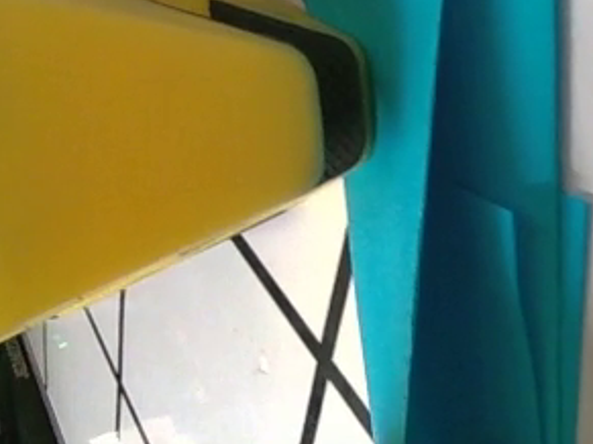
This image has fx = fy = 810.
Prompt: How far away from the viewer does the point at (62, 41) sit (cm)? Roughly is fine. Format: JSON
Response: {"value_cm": 7}

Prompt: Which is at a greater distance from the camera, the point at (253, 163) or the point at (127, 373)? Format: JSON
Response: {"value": "point at (127, 373)"}

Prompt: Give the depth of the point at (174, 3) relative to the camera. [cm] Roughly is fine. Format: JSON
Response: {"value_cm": 10}

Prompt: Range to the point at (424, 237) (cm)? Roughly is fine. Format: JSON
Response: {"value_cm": 9}

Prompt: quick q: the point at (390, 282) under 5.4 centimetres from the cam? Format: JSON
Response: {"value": false}

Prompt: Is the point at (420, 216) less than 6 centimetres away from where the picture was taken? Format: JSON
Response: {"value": false}

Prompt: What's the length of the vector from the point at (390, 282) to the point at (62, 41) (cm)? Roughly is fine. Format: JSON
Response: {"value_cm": 5}

